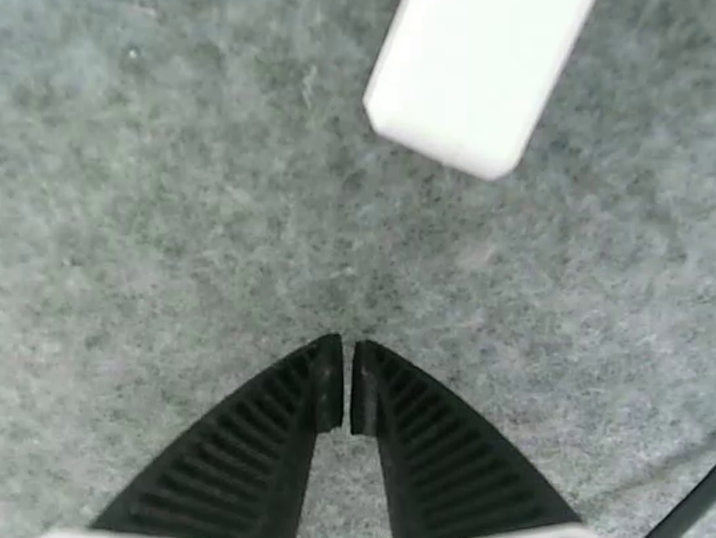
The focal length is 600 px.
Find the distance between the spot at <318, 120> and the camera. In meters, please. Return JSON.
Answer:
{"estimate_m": 0.106}
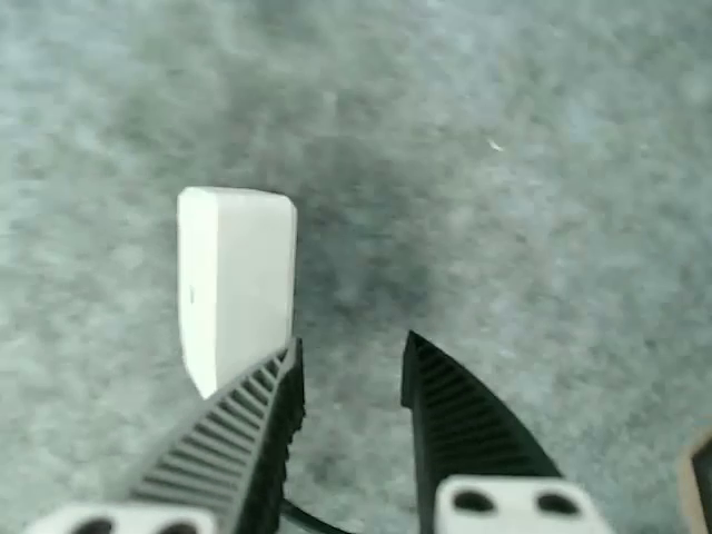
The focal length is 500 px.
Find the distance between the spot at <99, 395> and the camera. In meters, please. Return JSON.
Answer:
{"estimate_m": 0.157}
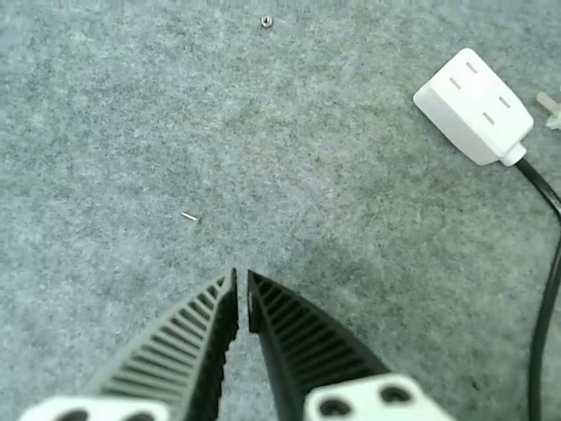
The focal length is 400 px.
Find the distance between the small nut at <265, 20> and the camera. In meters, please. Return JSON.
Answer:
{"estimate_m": 0.182}
